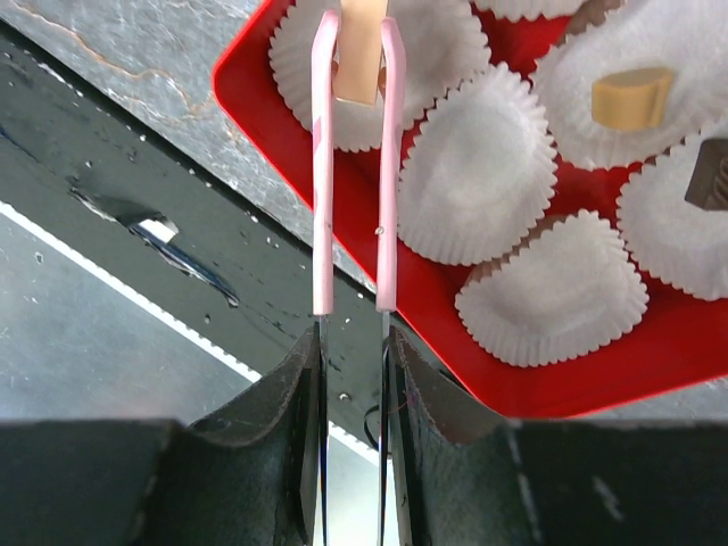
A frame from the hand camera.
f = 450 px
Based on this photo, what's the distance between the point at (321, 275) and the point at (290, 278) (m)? 0.148
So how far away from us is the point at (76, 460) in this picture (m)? 0.032
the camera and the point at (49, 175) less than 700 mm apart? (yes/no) yes
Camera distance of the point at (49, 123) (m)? 0.260
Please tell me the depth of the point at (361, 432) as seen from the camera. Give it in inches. 13.0
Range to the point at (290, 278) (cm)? 27.4
